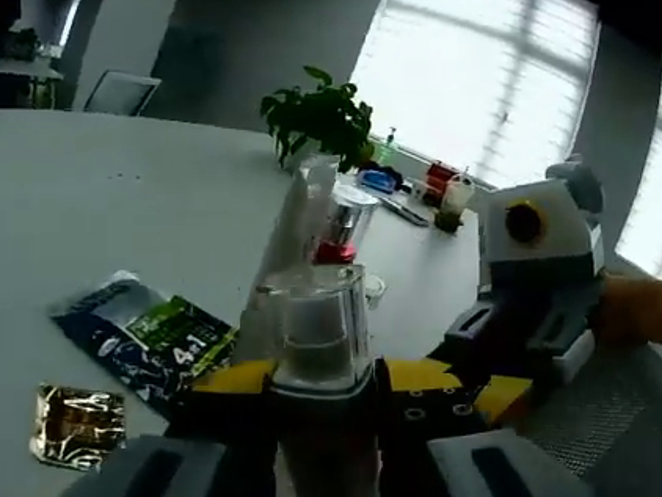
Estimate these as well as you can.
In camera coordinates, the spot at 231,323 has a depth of 11.8 inches.
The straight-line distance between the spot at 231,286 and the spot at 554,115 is 98.5 inches.
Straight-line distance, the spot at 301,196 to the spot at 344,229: 2.8 inches.
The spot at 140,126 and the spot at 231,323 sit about 33.0 inches from each other.
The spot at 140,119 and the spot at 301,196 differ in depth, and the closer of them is the spot at 301,196.
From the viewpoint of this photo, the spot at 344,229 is 8.2 inches away.
